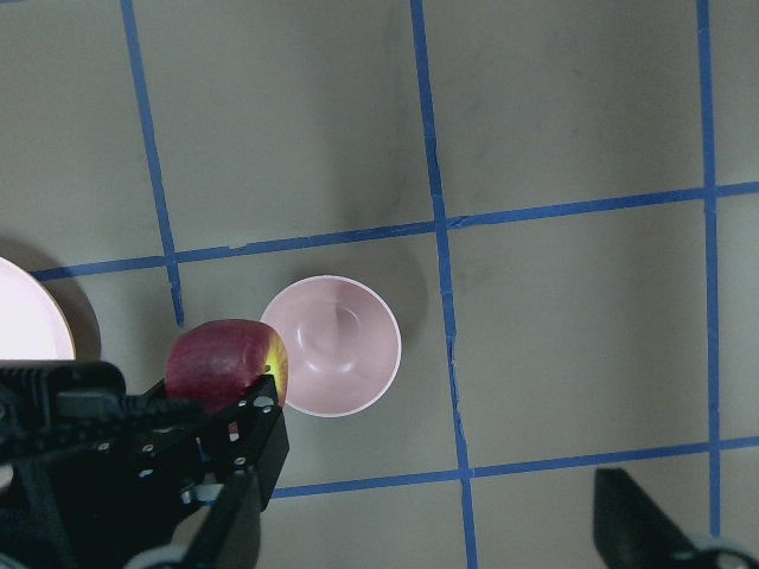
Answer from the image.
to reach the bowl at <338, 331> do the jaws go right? no
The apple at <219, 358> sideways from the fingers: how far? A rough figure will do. left by 11 cm
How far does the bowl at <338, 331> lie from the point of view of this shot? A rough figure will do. roughly 50 cm
